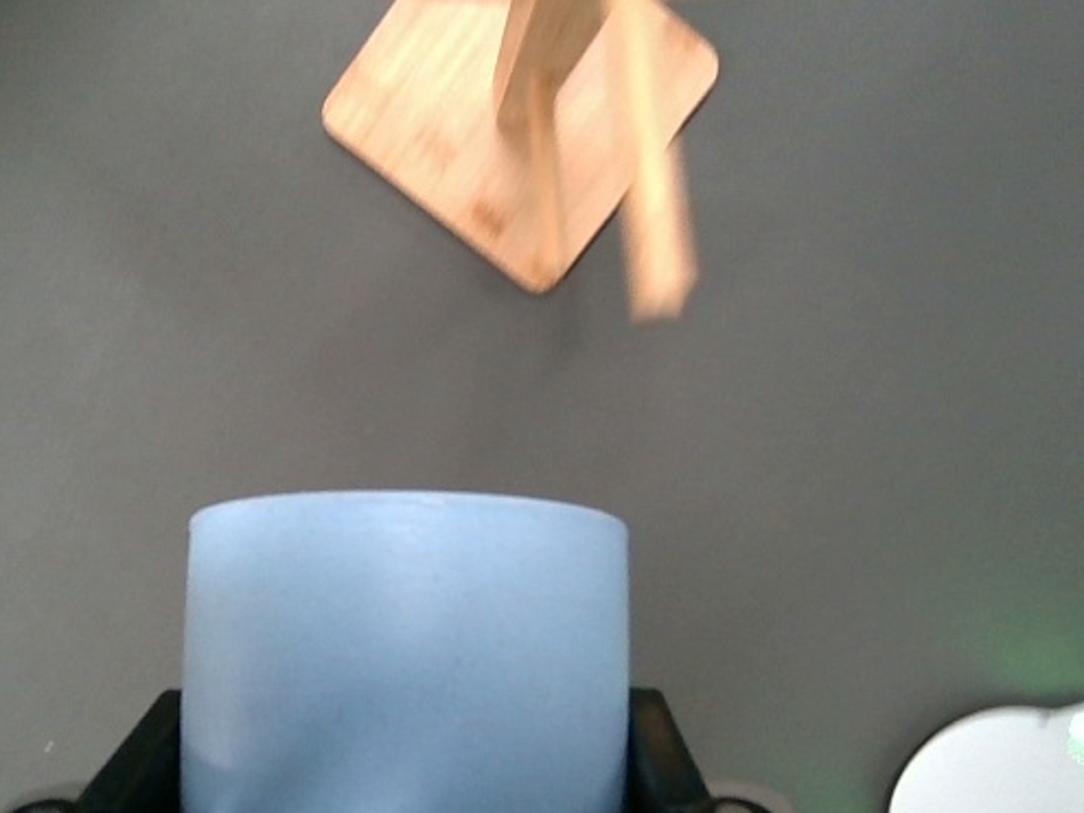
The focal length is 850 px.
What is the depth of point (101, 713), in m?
0.55
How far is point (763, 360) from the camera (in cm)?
50.0
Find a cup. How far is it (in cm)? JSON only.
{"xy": [408, 682], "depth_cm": 10.8}
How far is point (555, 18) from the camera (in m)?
0.25
